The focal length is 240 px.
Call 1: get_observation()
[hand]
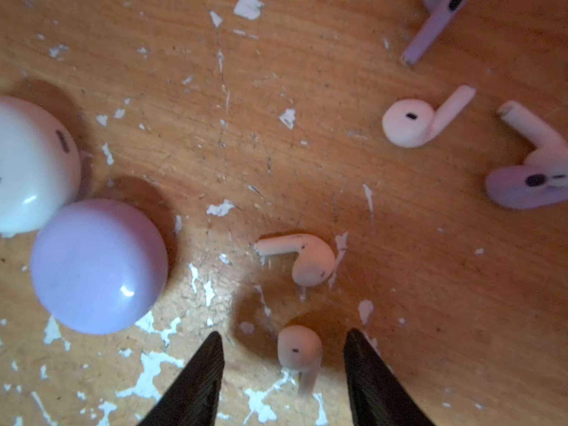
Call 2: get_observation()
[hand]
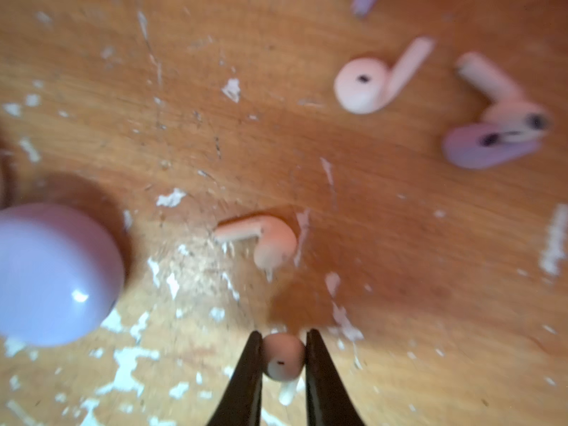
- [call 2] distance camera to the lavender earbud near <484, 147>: 72 mm
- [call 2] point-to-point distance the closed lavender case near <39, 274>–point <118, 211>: 29 mm
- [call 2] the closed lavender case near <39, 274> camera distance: 79 mm
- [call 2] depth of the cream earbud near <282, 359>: 89 mm
